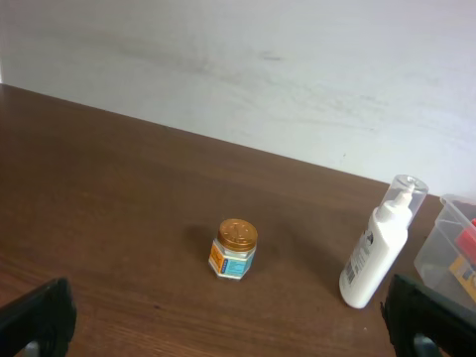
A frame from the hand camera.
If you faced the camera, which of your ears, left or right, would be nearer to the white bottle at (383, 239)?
left
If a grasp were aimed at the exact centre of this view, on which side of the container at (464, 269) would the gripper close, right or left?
left
